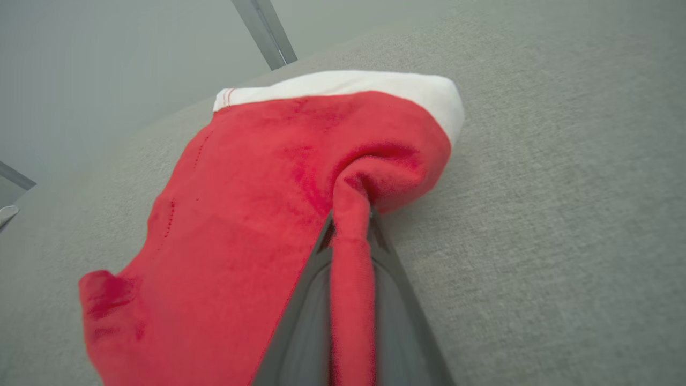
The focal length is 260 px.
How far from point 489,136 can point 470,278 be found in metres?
0.085

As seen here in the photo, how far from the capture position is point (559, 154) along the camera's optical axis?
131 mm

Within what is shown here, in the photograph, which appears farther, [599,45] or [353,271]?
[599,45]

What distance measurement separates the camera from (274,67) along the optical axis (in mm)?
654

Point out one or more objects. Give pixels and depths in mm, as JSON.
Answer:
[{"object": "garment", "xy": [241, 214], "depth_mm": 116}]

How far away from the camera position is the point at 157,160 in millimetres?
277

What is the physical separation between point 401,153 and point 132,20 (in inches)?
29.98

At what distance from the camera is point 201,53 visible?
61.7cm

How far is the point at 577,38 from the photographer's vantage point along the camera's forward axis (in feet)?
0.598

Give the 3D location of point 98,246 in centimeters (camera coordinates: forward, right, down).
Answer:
(21.3, -20.4, 4.5)

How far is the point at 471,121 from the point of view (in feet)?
0.534

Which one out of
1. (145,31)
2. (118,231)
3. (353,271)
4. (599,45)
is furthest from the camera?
(145,31)

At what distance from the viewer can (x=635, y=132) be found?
0.125 meters

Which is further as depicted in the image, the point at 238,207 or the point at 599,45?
the point at 599,45

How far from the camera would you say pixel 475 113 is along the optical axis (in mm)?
167

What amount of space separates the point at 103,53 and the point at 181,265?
30.77 inches

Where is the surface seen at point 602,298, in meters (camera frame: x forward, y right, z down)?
(0.094, 0.095, 0.039)

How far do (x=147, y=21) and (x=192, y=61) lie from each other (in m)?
0.113
